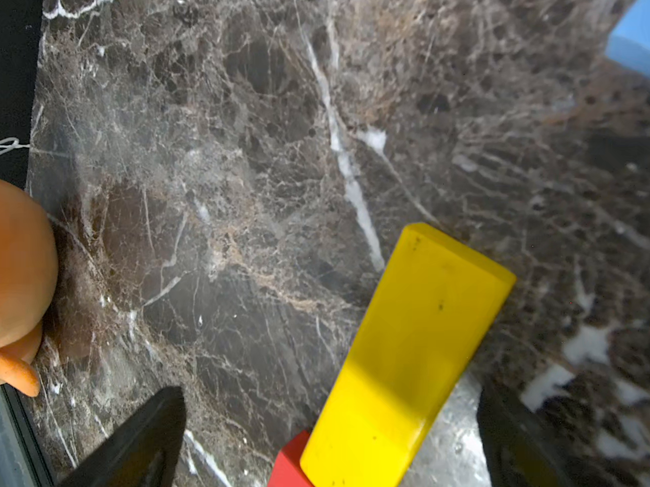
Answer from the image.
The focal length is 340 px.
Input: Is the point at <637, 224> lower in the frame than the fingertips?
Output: No.
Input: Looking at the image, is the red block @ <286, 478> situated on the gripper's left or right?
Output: In the photo, the red block @ <286, 478> is found to the left of the gripper.
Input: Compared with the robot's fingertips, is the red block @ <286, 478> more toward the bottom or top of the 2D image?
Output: The red block @ <286, 478> is closer to the bottom edge than the robot's fingertips.
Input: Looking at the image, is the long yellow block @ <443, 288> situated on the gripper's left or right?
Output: In the photo, the long yellow block @ <443, 288> is found to the right of the gripper.
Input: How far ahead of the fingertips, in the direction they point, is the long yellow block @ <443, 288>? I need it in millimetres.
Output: Depth-wise, along the approach, the long yellow block @ <443, 288> lies in front of the fingers by 8 mm.
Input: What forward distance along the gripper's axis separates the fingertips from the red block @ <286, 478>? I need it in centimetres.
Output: Ignoring sideways offset, the red block @ <286, 478> is ahead of the fingertips along the gripper's pointing direction by 0.6 cm.
